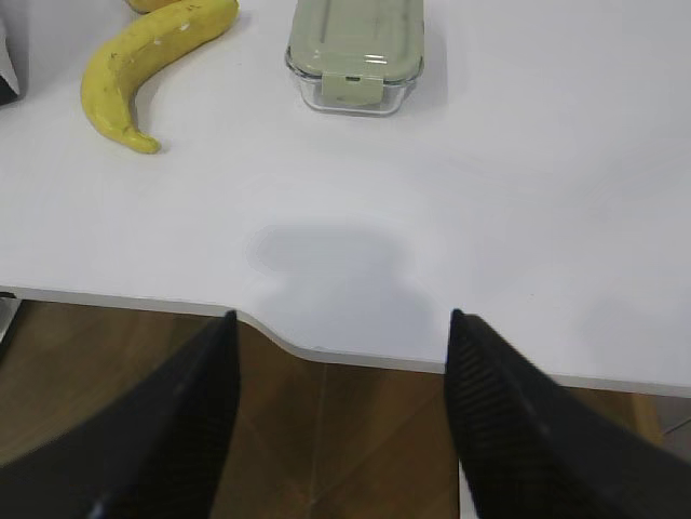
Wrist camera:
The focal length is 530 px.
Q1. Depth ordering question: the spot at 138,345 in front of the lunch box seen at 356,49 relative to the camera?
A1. no

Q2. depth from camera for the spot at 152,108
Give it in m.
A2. 0.439 m

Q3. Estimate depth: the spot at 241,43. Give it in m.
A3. 0.494 m

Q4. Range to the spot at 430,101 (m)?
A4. 0.456 m

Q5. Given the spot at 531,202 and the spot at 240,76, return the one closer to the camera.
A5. the spot at 531,202

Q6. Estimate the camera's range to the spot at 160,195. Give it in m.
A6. 0.386 m

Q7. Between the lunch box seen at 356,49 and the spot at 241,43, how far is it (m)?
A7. 0.148 m

